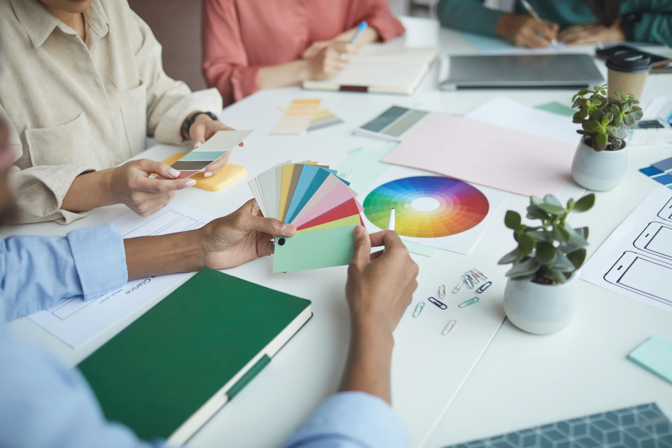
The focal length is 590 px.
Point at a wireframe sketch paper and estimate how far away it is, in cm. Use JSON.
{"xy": [128, 295], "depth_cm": 67.1}
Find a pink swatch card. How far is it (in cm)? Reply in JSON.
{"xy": [487, 155], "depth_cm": 86.9}
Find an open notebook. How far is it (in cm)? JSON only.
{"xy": [381, 70], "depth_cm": 116.5}
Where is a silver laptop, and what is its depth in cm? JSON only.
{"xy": [518, 71], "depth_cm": 112.7}
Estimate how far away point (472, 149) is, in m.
0.888
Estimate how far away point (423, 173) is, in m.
0.842
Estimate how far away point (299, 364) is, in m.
0.584
